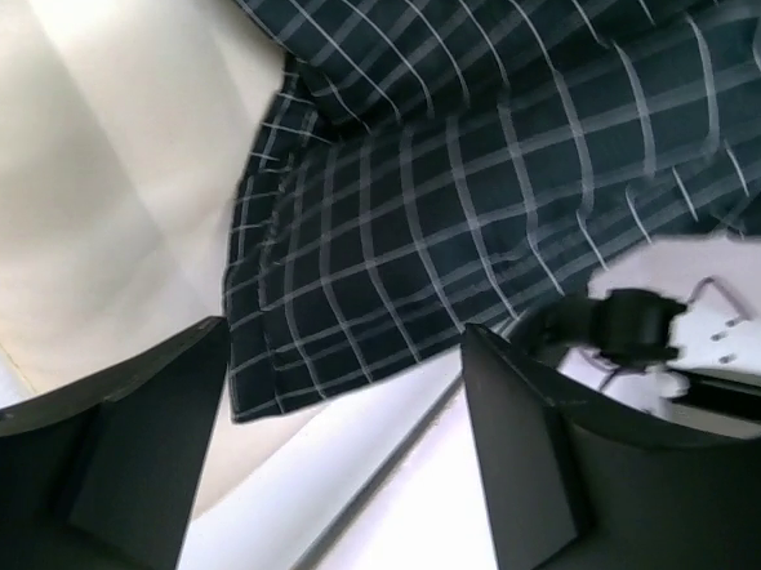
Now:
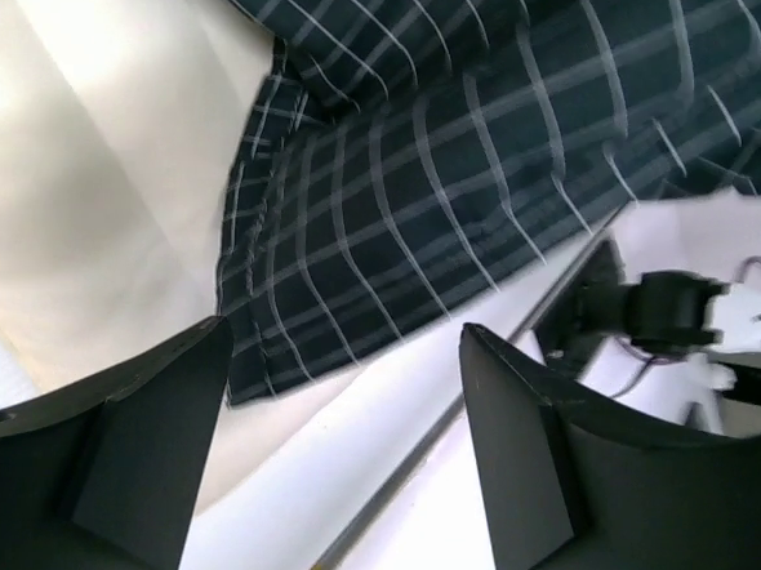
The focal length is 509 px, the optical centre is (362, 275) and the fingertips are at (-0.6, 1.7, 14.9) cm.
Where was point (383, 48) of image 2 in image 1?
[398, 74]
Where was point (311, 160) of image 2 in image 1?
[333, 179]
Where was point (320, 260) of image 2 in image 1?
[340, 278]
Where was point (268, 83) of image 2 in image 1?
[279, 100]
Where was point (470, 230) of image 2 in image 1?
[495, 259]
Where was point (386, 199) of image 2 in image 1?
[418, 223]
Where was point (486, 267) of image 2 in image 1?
[508, 297]
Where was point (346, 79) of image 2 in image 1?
[359, 101]
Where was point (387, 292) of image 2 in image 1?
[409, 315]
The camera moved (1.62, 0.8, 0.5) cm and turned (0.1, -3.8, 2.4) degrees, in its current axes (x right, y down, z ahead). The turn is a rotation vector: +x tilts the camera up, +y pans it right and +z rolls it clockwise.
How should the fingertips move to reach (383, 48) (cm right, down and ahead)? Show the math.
Same point in image 1: (398, 74)
Lens distortion: small
Corrected for the turn = (398, 74) rotated by (-0.1, 3.8, -2.4) degrees = (424, 72)
Parallax in x = 424 - 383 = 41 px
Pixels from centre = 424 - 362 = 62 px
Depth = (focal length × move right - pixels from centre × move ahead) / parallax = (509 × 1.62 - 62 × 0.5) / 41 = (824.58 - 31) / 41 = 793.58 / 41 = 19.4 cm
Right of the camera = (x - centre x) × depth / focal length = (383 - 362) × 19.4 / 509 = 0.8 cm
Down from the camera = (y - centre y) × depth / focal length = (48 - 275) × 19.4 / 509 = -8.7 cm
Offset = (right, down, depth) - fingertips = (0.8, -8.7, 19.4) - (-0.6, 1.7, 14.9) = (1.4, -10.4, 4.5) cm
Would the fingertips close on that exact spot? no
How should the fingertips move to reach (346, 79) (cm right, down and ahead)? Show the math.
Same point in image 1: (359, 101)
Lens distortion: small
Corrected for the turn = (359, 101) rotated by (-0.1, 3.8, -2.4) degrees = (385, 101)
Parallax in x = 385 - 346 = 39 px
Pixels from centre = 385 - 362 = 23 px
Depth = (focal length × move right - pixels from centre × move ahead) / parallax = (509 × 1.62 - 23 × 0.5) / 39 = (824.58 - 11.5) / 39 = 813.08 / 39 = 20.8 cm
Right of the camera = (x - centre x) × depth / focal length = (346 - 362) × 20.8 / 509 = -0.7 cm
Down from the camera = (y - centre y) × depth / focal length = (79 - 275) × 20.8 / 509 = -8.0 cm
Offset = (right, down, depth) - fingertips = (-0.7, -8.0, 20.8) - (-0.6, 1.7, 14.9) = (-0.1, -9.7, 5.9) cm
Would the fingertips close on that exact spot? no
